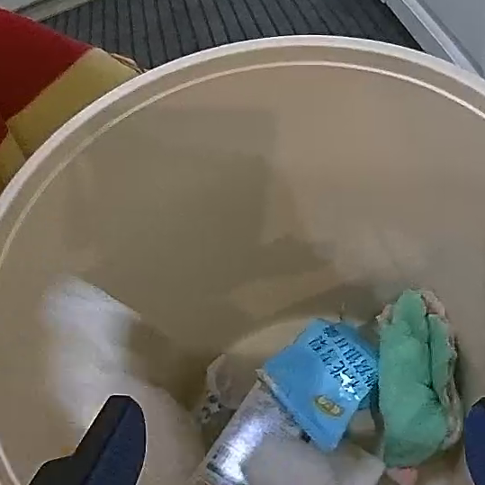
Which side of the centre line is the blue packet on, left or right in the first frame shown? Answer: right
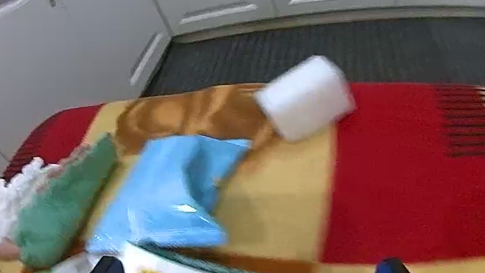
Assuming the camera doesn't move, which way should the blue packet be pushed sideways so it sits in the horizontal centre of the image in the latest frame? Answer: right
